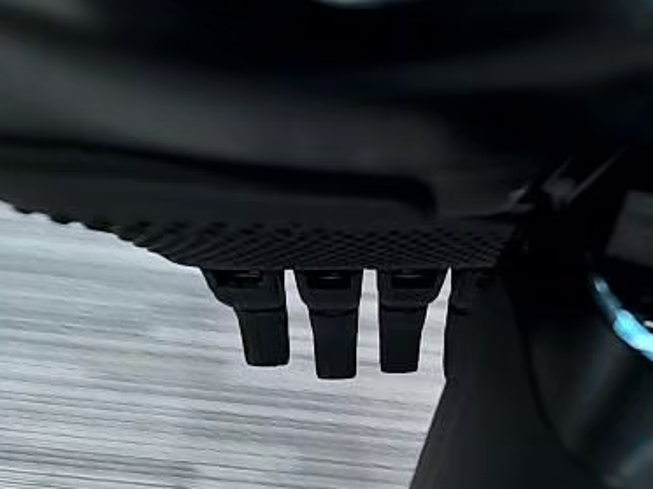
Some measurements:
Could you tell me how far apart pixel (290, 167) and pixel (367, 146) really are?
Approximately 9 millimeters.
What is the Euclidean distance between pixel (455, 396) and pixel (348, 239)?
Approximately 27 millimeters.
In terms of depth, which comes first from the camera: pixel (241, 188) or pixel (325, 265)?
Pixel (241, 188).
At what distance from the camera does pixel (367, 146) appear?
Approximately 54 millimeters.
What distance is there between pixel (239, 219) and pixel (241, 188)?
Approximately 8 millimeters.
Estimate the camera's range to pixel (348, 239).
Approximately 75 millimeters.
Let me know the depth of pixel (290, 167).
Approximately 58 millimeters.
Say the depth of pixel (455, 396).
Approximately 70 millimeters.
